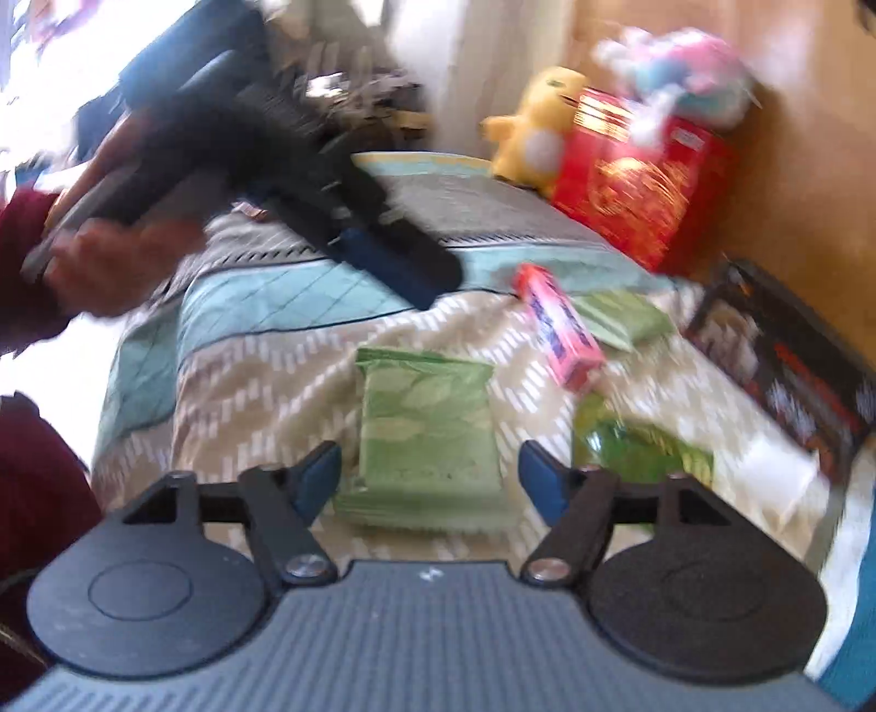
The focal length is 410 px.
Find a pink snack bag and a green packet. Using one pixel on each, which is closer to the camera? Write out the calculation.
Pink snack bag: at (573, 352), depth ≈ 21.8 cm
Green packet: at (640, 451), depth ≈ 17.1 cm
Compare the depths: 17.1 < 21.8
Closer to the camera: green packet
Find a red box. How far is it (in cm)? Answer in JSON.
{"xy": [649, 201], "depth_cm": 42.5}
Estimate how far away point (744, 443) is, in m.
0.20
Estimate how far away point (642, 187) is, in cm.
42.8
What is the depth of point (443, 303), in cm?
24.4
